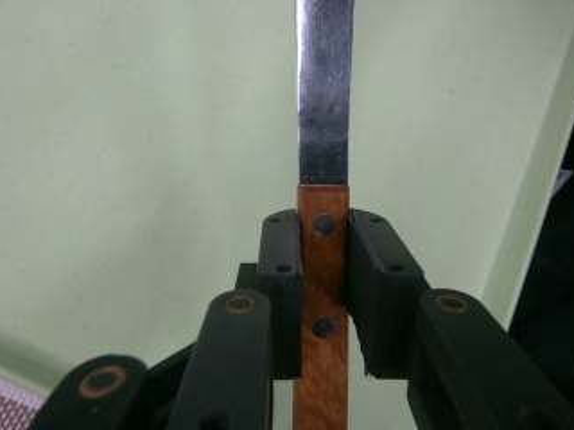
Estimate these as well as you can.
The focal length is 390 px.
**From the tray at (88,162), how far is the spot at (85,25)?**
5.8 cm

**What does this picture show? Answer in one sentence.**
It shows a black gripper holding a metal-bladed tool by its wooden handle over a pale green tray.

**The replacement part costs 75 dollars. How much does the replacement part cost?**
The replacement part costs 75 dollars.

**Work out whether the spot at (13,364) or the tray at (88,162) is the more distant one.**
the tray at (88,162)

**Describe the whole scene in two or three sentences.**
A black two-fingered gripper is closed around the brown wooden handle of a tool with a flat metal blade. Behind it is a pale green tray with raised edges. Dark areas and a bit of a pinkish, dotted surface show at the edges of the photo.

**How far back from the lens is the brown handle at (323,269)?**
9.5 cm

**Looking at this photo, what's the depth of the steel blade at (323,88)?**
9.0 cm

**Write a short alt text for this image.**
Black gripper holding a wooden-handled blade above a light green tray.

